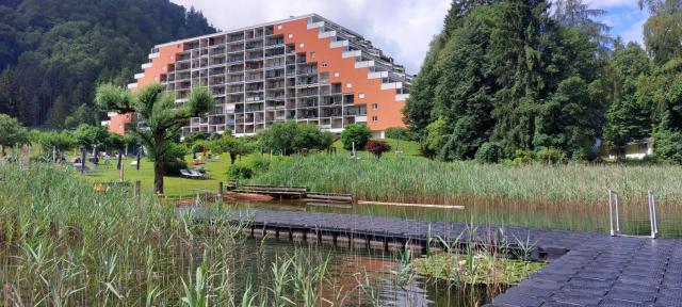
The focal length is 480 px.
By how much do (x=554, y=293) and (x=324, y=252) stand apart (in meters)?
5.04

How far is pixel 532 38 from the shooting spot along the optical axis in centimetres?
3127

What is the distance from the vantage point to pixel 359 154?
41.7 metres

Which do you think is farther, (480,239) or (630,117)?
(630,117)

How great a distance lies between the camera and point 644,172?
656 inches

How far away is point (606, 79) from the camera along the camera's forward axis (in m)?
33.1

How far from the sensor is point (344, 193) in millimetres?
20391

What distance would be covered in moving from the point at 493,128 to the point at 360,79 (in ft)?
85.6

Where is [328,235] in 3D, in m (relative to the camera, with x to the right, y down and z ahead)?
(-0.26, 1.76, 10.44)

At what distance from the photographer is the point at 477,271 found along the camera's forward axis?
21.8 feet

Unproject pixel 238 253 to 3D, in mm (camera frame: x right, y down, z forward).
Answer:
(-1773, 1718, 8336)

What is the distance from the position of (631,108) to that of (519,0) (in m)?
21.5

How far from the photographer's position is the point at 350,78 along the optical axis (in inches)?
2259

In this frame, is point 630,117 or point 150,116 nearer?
point 150,116

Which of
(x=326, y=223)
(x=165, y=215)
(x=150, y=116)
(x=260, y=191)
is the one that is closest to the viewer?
(x=165, y=215)

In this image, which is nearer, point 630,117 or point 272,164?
point 272,164

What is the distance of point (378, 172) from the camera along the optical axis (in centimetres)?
2009

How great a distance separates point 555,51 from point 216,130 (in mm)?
49295

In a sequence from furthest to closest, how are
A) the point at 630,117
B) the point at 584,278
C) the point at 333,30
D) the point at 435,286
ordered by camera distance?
1. the point at 333,30
2. the point at 630,117
3. the point at 435,286
4. the point at 584,278

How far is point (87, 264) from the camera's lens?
569 cm

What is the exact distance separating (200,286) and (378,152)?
129 feet

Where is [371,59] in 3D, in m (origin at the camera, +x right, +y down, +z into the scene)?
(3.77, -11.72, 60.09)

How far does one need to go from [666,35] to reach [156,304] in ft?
105
